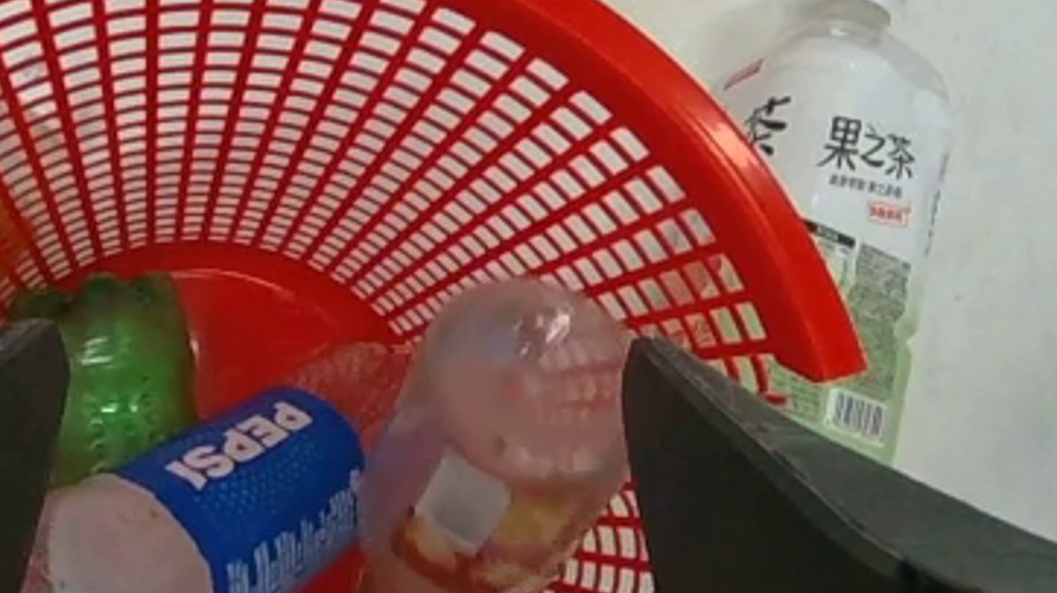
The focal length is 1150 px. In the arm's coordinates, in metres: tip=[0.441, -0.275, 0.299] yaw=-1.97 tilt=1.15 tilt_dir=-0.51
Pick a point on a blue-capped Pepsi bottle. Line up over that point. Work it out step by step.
Blue-capped Pepsi bottle: at (164, 556)
Spot straight below the gripper: (219, 438)
Error right in the picture: about -0.014 m
Error up in the picture: about -0.030 m
Picture right, in the arm's axes = (cos(yaw), sin(yaw)) = (cos(-1.97), sin(-1.97)) = (-0.389, -0.921)
Picture up, in the arm's axes = (-sin(yaw), cos(yaw)) = (0.921, -0.389)
Move = error right * picture right + error up * picture up = -0.014 * (-0.389, -0.921) + (-0.030) * (0.921, -0.389) = (-0.022, 0.025) m
Goal = tip + move = (0.441, -0.275) + (-0.022, 0.025) = (0.419, -0.250) m
Length of the move = sqrt((-0.022)^2 + 0.025^2) = 0.033 m
Lined up before moving (within 0.02 m)? 0.033 >= 0.02, so no
